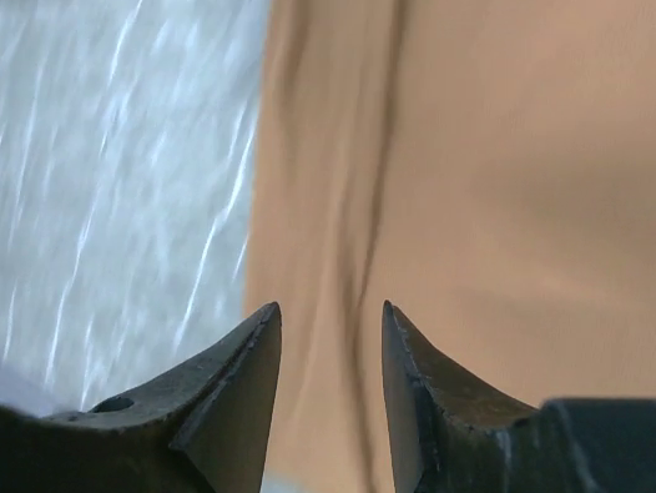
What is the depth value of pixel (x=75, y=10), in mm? roughly 389 mm
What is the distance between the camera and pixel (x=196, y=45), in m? roughly 0.323 m
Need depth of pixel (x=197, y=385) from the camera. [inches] roughly 3.4 in
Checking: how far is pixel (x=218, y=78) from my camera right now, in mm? roughly 316 mm
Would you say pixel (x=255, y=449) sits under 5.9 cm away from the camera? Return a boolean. false
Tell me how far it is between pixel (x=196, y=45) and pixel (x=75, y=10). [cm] roughly 13.9 cm
